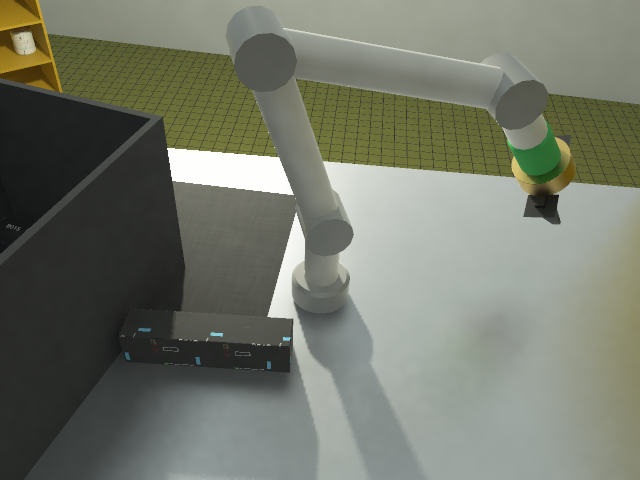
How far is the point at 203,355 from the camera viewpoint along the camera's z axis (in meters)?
0.671

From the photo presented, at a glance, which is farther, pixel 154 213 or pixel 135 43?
pixel 135 43

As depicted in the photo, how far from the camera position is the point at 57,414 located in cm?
60.9

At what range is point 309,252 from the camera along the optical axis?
0.707 m

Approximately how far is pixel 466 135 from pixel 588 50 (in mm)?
735

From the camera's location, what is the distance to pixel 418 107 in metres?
2.893

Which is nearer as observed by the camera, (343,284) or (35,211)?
(343,284)

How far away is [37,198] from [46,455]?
0.342 meters

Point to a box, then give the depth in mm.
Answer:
(207,340), 656 mm

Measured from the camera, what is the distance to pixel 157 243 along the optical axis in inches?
28.03

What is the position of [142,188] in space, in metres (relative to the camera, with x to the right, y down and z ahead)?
(-0.184, -0.053, 0.651)

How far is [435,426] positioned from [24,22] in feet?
6.653

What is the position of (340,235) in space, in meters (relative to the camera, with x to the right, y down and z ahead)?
(0.022, -0.005, 0.675)

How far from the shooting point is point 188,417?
0.639 m

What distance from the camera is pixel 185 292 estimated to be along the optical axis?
767mm

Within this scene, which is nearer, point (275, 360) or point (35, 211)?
point (275, 360)

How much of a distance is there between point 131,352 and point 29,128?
287mm

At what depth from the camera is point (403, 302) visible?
2.519 ft
